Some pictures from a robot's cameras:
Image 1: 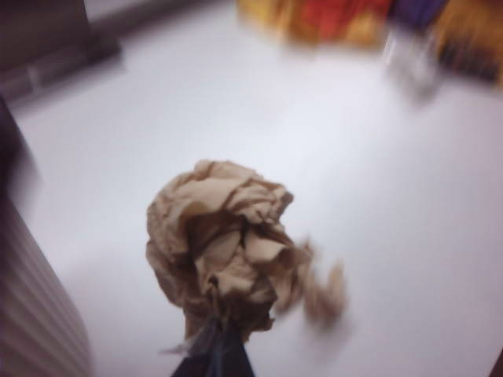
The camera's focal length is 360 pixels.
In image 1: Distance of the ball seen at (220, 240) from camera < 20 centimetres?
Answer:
Yes.
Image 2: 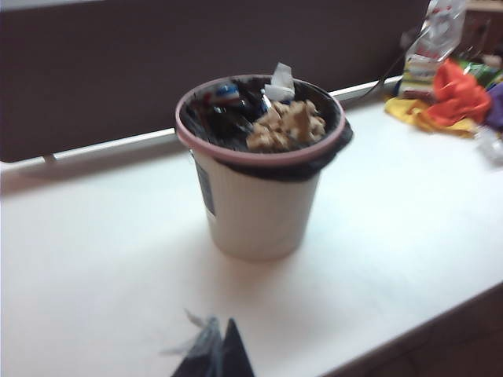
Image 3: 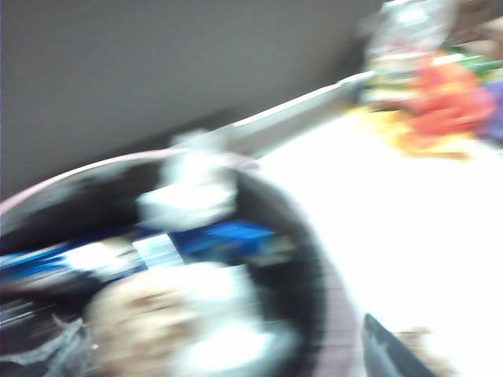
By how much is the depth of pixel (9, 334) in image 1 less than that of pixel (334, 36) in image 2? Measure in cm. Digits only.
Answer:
81.8
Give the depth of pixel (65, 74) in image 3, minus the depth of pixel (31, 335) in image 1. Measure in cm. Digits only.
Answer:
30.1
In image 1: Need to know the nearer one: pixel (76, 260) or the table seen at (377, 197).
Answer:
pixel (76, 260)
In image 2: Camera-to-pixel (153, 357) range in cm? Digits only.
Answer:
52.0
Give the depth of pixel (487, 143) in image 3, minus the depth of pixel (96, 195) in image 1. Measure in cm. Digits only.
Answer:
35.0
